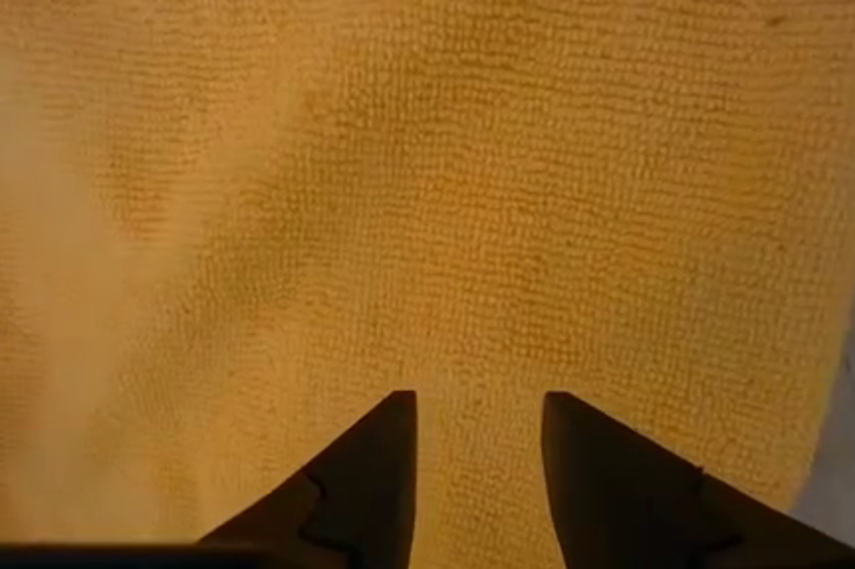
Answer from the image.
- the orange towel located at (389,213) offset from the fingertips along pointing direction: 34 mm
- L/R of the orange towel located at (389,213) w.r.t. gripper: Left
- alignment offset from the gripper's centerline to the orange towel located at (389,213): 19 mm to the left, then 31 mm up
